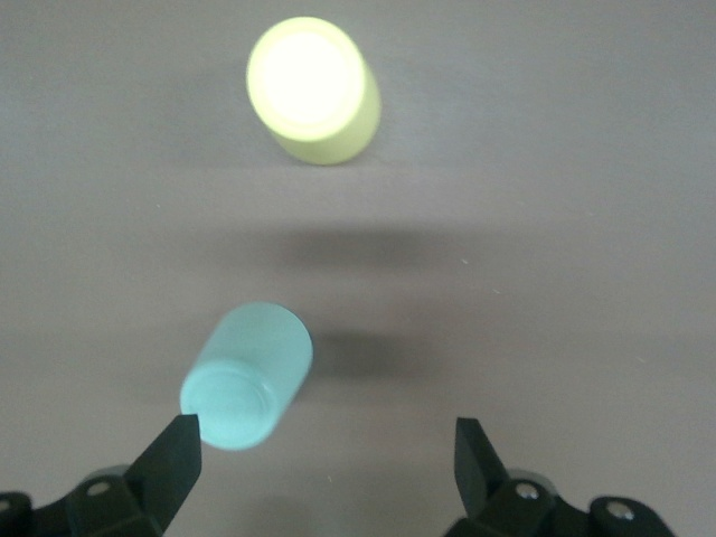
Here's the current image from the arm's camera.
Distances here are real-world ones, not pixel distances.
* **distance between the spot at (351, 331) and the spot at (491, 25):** 22.5 centimeters
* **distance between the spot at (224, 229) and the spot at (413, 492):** 25.3 centimeters
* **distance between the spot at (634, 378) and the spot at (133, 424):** 38.7 centimeters
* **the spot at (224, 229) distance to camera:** 30.4 centimeters
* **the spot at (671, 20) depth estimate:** 27.1 centimeters
